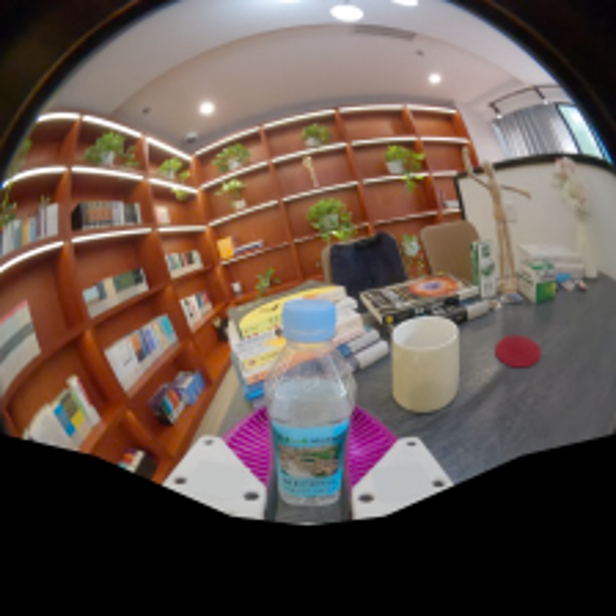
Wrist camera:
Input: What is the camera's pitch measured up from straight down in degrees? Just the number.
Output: 73
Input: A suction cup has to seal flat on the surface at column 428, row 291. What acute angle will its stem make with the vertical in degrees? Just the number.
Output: 2
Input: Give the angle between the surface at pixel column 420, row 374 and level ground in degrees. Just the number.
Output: 87
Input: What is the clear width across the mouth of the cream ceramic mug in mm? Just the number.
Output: 73
